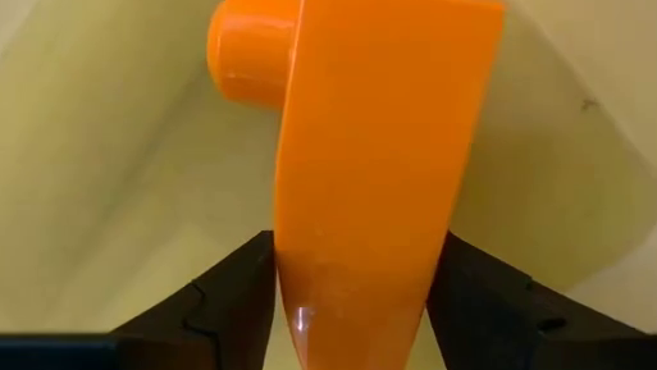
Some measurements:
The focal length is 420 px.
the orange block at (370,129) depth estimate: 3 inches
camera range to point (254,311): 3 inches
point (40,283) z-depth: 6 inches
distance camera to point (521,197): 5 inches
